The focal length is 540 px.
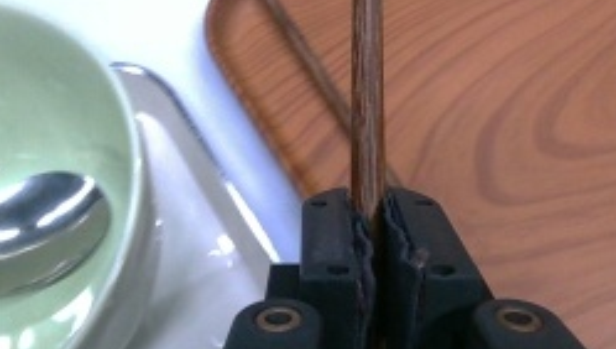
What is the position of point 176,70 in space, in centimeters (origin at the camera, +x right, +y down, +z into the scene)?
(-5.0, -3.9, 20.8)

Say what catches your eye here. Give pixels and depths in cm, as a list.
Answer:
- chopstick (362,70): 11.4 cm

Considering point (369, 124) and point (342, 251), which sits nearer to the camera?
point (342, 251)

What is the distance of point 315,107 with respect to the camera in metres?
0.192

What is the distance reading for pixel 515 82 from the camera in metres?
0.189

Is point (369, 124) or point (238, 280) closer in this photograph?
point (369, 124)

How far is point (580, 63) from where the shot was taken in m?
0.191

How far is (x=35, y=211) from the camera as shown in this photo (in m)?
0.160

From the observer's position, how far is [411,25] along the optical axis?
0.204 m

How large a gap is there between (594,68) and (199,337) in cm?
16.3

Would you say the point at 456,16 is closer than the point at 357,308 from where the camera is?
No

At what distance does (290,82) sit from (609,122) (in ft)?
0.361

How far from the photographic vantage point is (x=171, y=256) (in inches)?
6.82

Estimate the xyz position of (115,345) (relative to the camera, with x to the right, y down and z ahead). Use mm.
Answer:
(-48, 42, 130)

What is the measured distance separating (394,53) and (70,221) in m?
0.124

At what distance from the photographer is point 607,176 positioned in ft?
0.560

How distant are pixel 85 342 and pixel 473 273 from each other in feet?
0.245

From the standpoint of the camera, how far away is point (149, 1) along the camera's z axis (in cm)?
22.4
